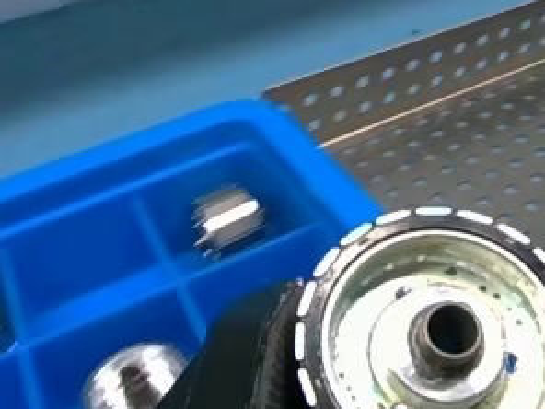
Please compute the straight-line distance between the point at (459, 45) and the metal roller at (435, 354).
Looks like 315mm.

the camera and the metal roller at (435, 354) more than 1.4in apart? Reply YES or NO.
YES

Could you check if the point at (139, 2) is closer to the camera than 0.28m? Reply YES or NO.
NO

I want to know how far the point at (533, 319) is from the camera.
89mm, roughly.

